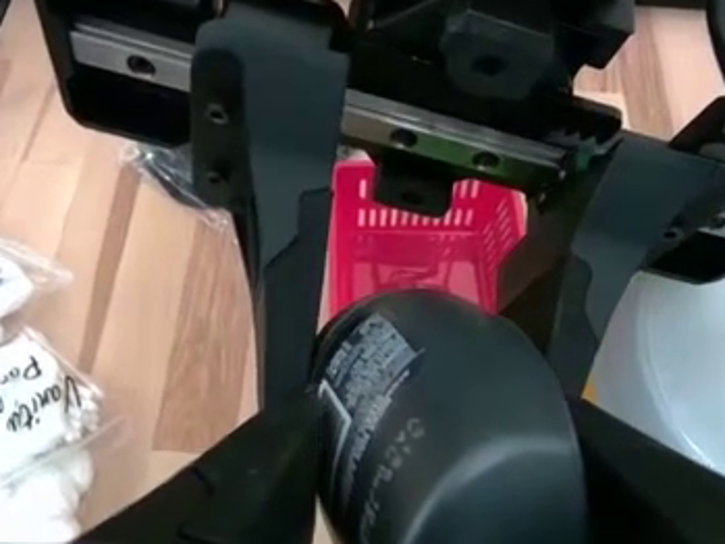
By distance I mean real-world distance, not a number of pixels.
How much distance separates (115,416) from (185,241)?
0.401 feet

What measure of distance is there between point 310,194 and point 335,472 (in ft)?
0.197

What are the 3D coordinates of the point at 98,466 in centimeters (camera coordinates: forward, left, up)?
(36.8, 14.6, -10.8)

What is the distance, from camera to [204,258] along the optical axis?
0.439 meters

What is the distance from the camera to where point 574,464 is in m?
0.076

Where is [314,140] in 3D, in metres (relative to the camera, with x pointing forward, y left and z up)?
(0.131, 0.009, 0.025)

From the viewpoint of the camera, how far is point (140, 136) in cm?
17.4

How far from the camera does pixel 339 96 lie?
0.129 metres

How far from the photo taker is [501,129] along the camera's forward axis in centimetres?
15.9

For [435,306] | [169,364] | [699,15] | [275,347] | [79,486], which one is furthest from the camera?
[699,15]

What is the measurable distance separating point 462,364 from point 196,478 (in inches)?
1.36

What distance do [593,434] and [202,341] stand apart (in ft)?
1.142

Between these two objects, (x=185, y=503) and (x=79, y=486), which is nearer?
(x=185, y=503)

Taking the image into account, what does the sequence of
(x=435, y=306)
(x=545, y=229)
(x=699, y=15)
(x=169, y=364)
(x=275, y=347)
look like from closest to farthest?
(x=435, y=306) < (x=275, y=347) < (x=545, y=229) < (x=169, y=364) < (x=699, y=15)

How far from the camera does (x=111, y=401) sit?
38.7cm

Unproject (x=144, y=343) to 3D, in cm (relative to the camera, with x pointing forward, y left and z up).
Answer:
(40.6, 13.2, -4.4)

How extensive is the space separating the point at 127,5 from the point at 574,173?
0.338 feet

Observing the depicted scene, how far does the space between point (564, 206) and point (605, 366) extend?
67 mm

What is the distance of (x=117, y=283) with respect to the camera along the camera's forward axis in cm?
42.6

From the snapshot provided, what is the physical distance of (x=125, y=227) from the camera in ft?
1.471

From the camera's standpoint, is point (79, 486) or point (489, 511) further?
point (79, 486)

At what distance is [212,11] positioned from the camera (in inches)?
5.43

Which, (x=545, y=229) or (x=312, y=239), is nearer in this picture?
(x=312, y=239)
